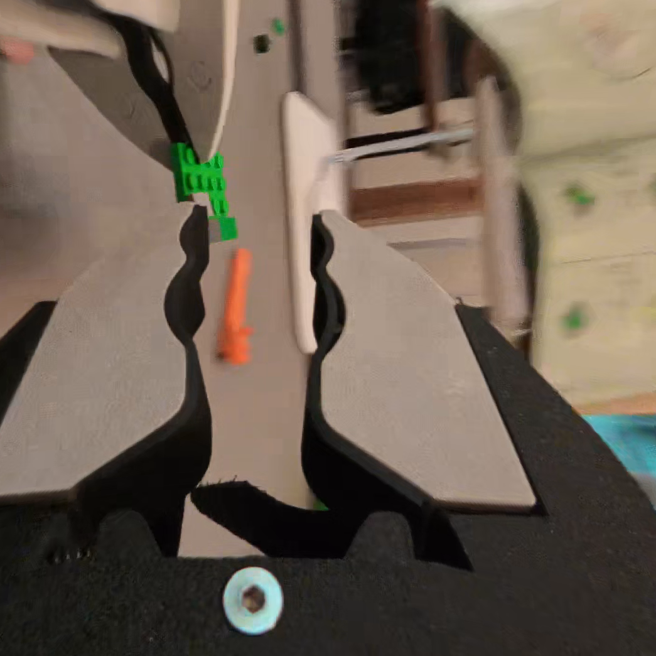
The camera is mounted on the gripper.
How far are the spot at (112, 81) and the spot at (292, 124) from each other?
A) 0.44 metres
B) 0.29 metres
B
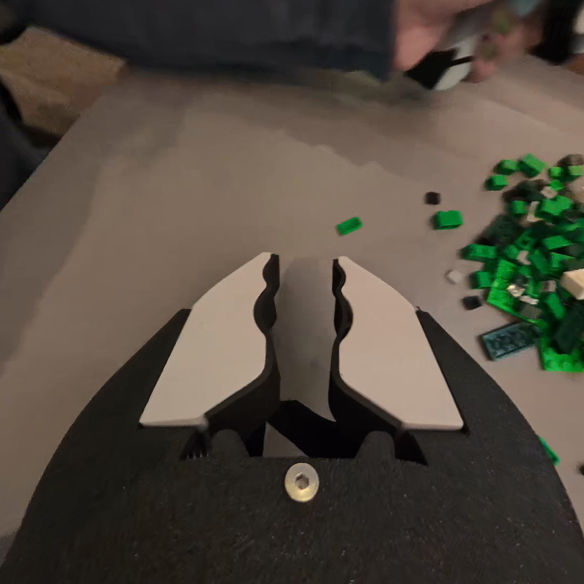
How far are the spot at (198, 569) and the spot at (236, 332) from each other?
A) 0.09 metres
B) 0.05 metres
B
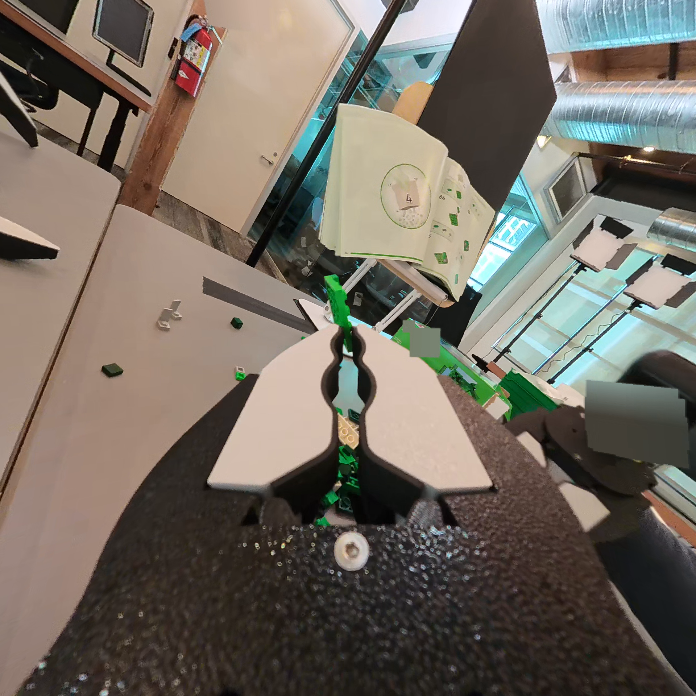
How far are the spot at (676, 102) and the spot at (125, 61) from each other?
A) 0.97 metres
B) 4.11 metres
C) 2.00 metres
B
